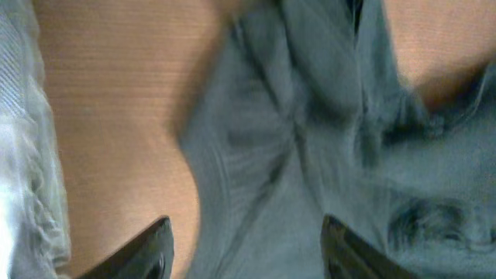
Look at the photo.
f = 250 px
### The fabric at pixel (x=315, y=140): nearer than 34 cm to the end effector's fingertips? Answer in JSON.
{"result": true}

